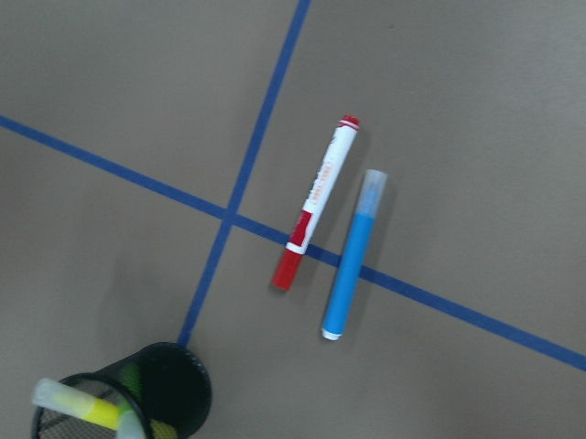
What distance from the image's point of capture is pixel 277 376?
33.9 centimetres

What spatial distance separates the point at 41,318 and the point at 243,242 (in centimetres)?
21.0

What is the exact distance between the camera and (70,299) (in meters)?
0.385

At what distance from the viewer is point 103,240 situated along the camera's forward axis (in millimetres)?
379

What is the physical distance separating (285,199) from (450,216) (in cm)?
12.7

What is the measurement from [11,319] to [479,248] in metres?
0.420

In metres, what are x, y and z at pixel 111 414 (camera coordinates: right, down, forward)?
(-0.119, 0.129, 0.277)

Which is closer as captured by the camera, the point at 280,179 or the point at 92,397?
the point at 92,397

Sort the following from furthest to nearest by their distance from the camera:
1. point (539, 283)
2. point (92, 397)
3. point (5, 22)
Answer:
point (5, 22)
point (539, 283)
point (92, 397)

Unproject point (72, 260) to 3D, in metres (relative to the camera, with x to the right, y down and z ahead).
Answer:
(-0.202, 0.039, 0.386)

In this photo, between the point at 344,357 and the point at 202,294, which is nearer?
the point at 344,357

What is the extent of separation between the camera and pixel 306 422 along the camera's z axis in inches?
13.08

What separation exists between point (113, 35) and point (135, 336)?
0.273 metres

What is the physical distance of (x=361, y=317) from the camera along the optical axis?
32.6cm

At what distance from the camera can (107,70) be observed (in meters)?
0.386

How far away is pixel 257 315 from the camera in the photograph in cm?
34.4

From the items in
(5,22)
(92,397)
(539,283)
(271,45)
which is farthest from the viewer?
(5,22)

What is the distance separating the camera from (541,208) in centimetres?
30.0

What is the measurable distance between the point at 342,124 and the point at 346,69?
0.159ft

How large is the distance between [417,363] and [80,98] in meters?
0.373

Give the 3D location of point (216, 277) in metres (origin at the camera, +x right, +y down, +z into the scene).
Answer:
(-0.064, 0.050, 0.354)

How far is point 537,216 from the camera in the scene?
0.300m
